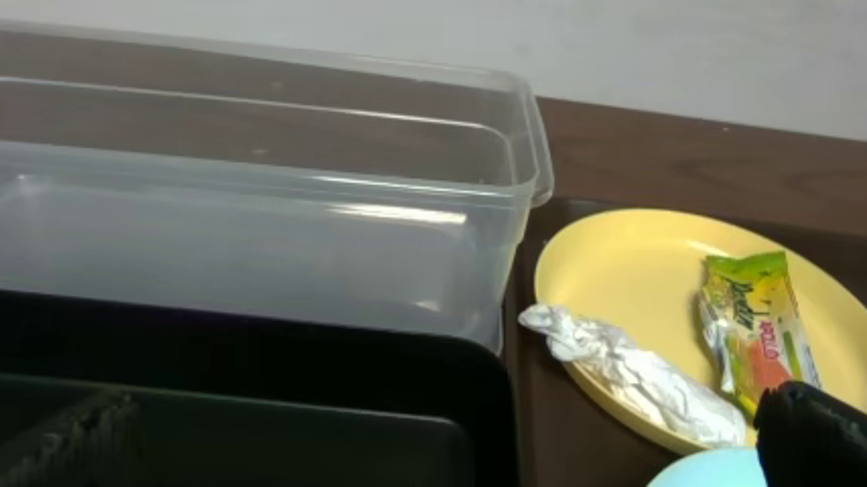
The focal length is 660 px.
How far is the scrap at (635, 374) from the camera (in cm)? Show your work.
Real size ≈ 2.7 cm
Edges: (617, 402), (651, 351)
Size in pixels = √((651 − 617)² + (402 − 351)²) = 61 px
Depth = focal length × real size / size in pixels = 660 × 2.7 / 61 = 29.2 cm
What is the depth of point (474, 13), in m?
0.572
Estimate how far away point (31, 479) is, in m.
0.075
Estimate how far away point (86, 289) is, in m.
0.304
